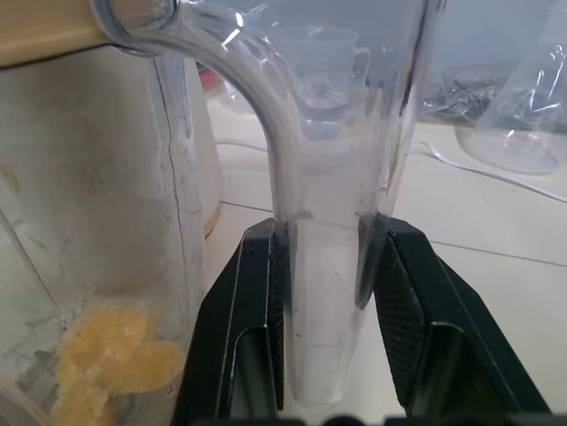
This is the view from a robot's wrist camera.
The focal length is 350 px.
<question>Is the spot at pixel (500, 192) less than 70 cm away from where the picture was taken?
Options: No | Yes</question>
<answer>Yes</answer>
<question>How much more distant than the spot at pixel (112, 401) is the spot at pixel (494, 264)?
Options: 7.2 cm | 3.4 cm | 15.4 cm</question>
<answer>15.4 cm</answer>
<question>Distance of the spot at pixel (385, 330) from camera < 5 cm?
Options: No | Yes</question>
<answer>No</answer>
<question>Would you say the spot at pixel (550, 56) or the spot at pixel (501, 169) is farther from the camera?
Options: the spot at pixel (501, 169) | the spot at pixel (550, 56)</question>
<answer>the spot at pixel (501, 169)</answer>
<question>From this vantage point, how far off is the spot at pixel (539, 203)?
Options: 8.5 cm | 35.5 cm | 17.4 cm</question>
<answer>35.5 cm</answer>
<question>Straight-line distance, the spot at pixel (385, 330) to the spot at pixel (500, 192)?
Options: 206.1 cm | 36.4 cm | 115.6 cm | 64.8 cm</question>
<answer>36.4 cm</answer>
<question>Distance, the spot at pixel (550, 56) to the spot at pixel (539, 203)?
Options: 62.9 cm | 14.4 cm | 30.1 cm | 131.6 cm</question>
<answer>14.4 cm</answer>
